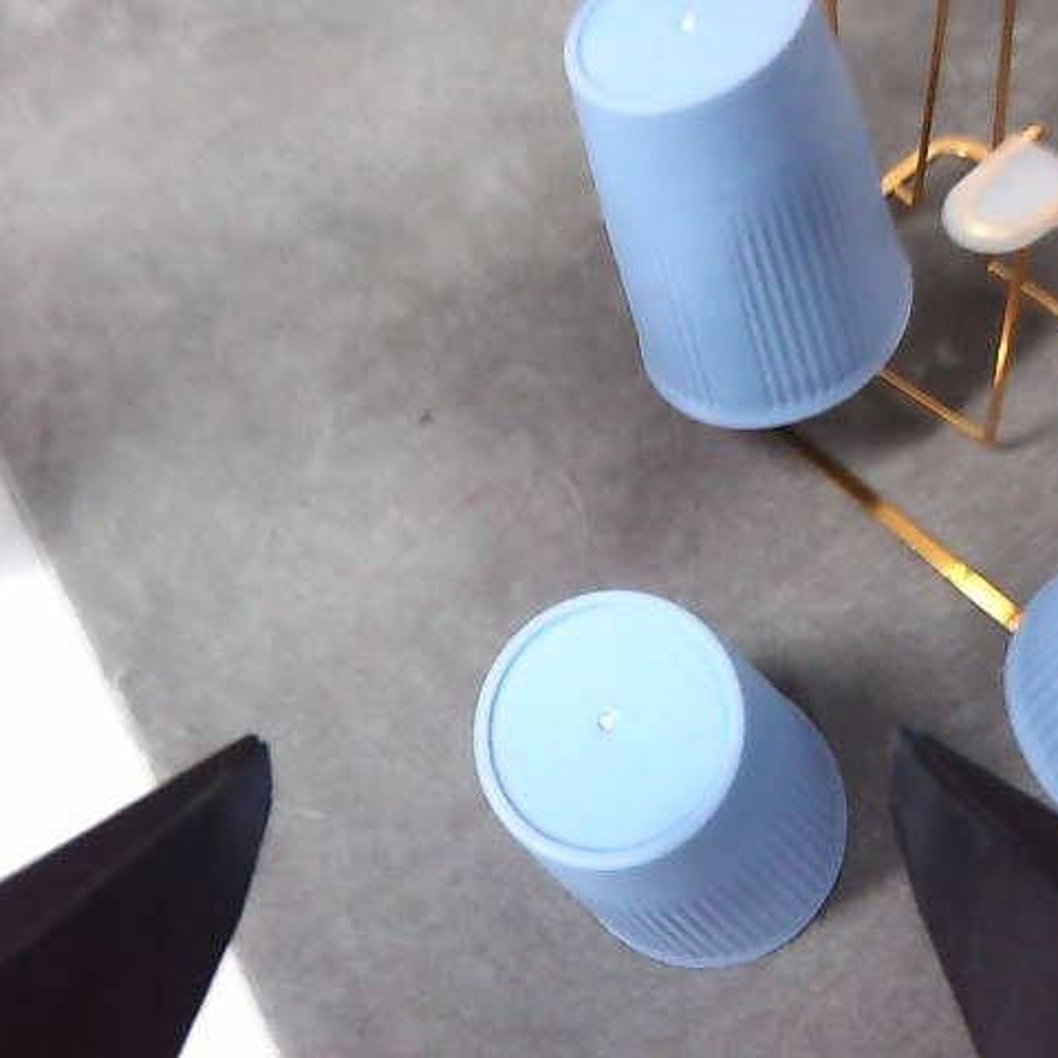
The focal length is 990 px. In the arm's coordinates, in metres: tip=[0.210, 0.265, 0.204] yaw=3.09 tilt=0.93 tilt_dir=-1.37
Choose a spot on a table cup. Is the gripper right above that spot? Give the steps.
Table cup: pixel (660, 772)
Where the gripper would land: (757, 919)
Error right in the picture ≈ -0.008 m
Error up in the picture ≈ 0.018 m
Picture right, in the arm's axes = (cos(yaw), sin(yaw)) = (cos(3.09), sin(3.09)) = (-0.999, 0.052)
Picture up, in the arm's axes = (-sin(yaw), cos(yaw)) = (-0.052, -0.999)
Move = error right × picture right + error up × picture up = -0.008 × (-0.999, 0.052) + 0.018 × (-0.052, -0.999) = (0.007, -0.018) m
Goal = tip + move = (0.210, 0.265) + (0.007, -0.018) = (0.217, 0.247) m
Distance to move = √(0.007² + (-0.018)²) = 0.019 m
Lined up (within 0.02 m)? 0.019 < 0.02, so yes
